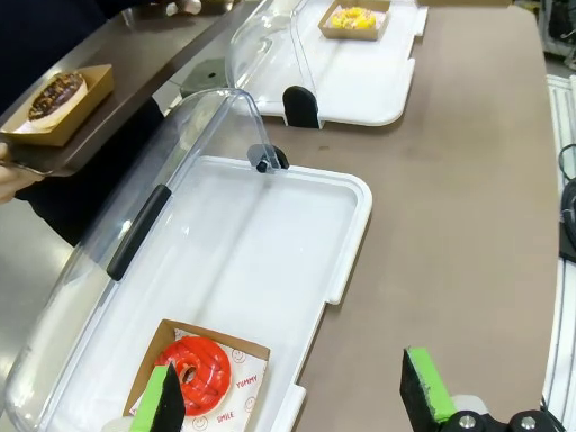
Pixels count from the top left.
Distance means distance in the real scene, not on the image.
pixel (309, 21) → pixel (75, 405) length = 84.9 cm
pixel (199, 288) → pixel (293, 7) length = 62.0 cm
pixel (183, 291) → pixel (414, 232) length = 30.5 cm
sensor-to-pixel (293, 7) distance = 79.1 cm
